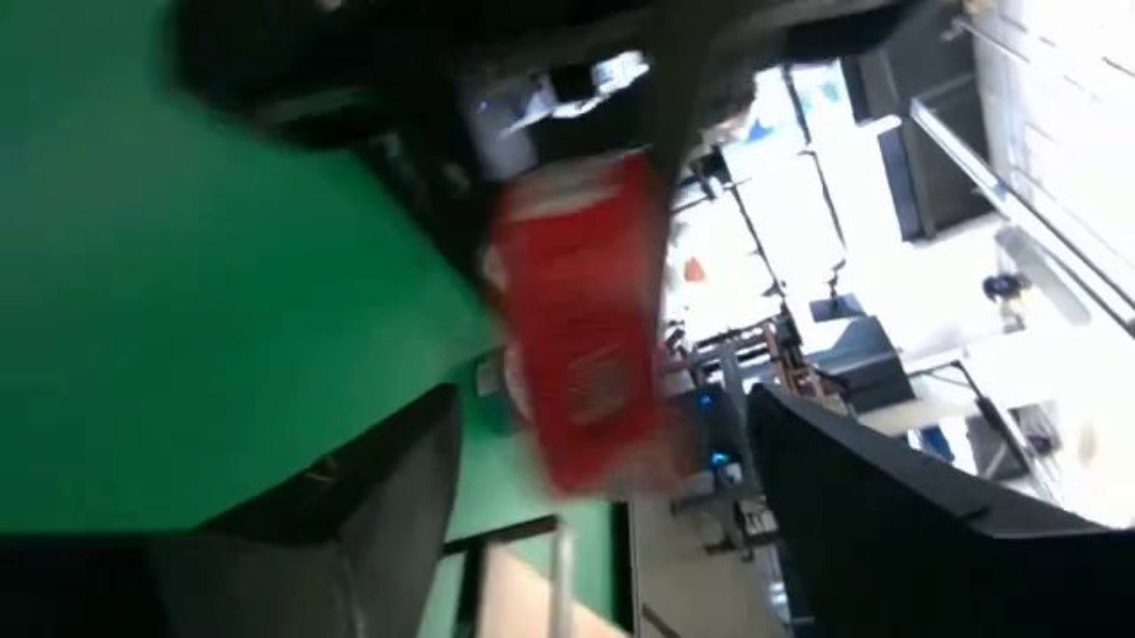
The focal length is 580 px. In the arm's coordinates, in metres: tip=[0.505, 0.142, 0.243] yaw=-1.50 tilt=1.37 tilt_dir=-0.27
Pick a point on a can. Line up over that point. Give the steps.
Can: pixel (577, 346)
Spot straight below the gripper: (596, 421)
Gap right in the picture ≈ -0.011 m
Gap up in the picture ≈ 0.010 m
Picture right, in the arm's axes = (cos(yaw), sin(yaw)) = (cos(-1.50), sin(-1.50)) = (0.071, -0.997)
Picture up, in the arm's axes = (-sin(yaw), cos(yaw)) = (0.997, 0.071)
Move = gap right × picture right + gap up × picture up = -0.011 × (0.071, -0.997) + 0.010 × (0.997, 0.071) = (0.009, 0.012) m
Goal = tip + move = (0.505, 0.142) + (0.009, 0.012) = (0.514, 0.154) m
Distance to move = √(0.009² + 0.012²) = 0.015 m
Already lined up (within 0.02 m)? 0.015 < 0.02, so yes
